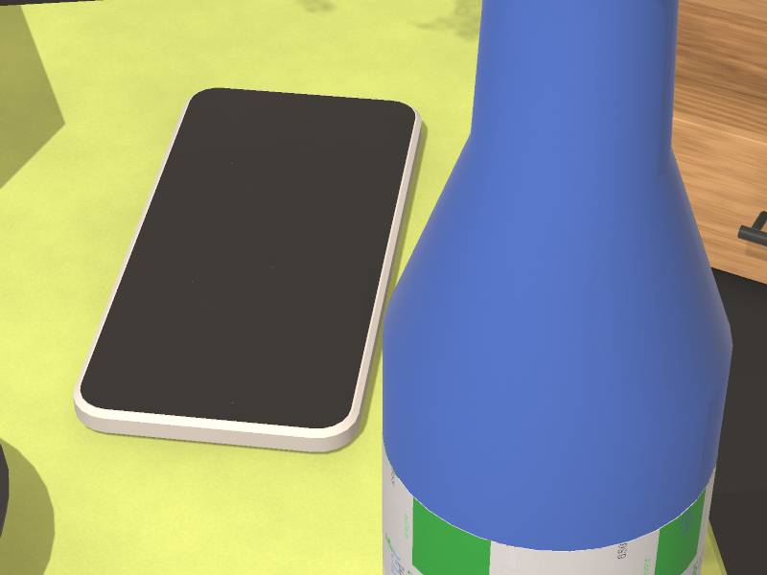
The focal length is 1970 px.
Of the spot at pixel (x=732, y=427) and the phone seen at (x=256, y=273), which has the smaller depth?
The phone seen at (x=256, y=273).
the camera and the spot at pixel (x=399, y=158) less than 100 centimetres apart? Reply YES or NO.
YES.
Along the viewing direction, how far away is the spot at pixel (x=691, y=550)?
34.8 centimetres.
Using depth, how far is the phone seen at (x=256, y=273) from the spot at pixel (x=61, y=79)?
13.5 centimetres.
